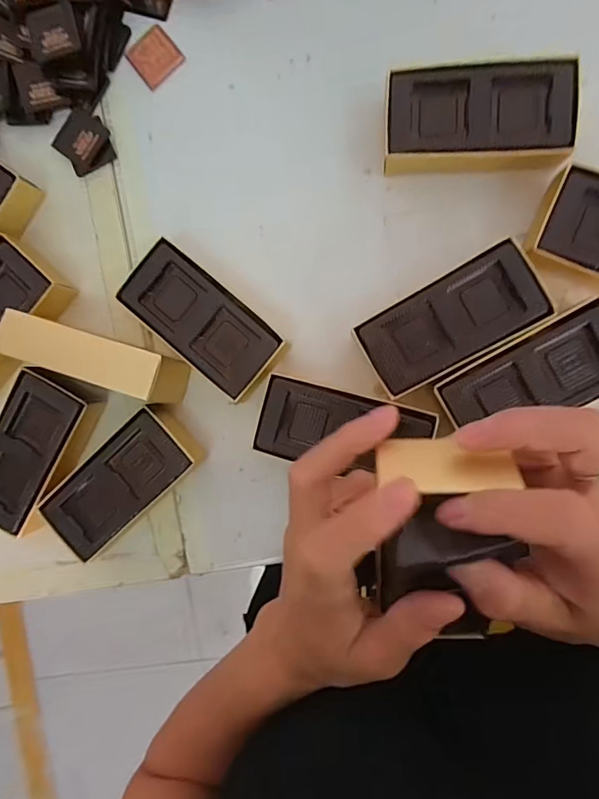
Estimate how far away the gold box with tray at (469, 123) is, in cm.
30.0
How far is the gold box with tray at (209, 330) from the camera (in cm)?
32.5
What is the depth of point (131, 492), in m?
0.32
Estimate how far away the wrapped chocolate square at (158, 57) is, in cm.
33.3
